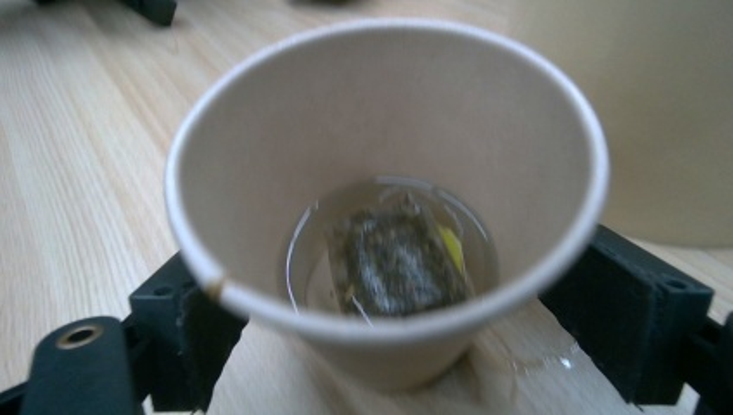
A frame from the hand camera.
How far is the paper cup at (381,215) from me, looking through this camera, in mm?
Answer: 99 millimetres
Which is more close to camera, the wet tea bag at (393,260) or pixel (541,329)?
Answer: The wet tea bag at (393,260)
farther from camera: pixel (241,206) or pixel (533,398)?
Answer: Pixel (533,398)
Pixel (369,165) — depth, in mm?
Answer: 107 millimetres
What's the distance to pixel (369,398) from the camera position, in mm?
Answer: 113 millimetres
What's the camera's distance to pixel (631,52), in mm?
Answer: 100 millimetres
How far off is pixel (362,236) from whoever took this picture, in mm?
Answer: 96 millimetres
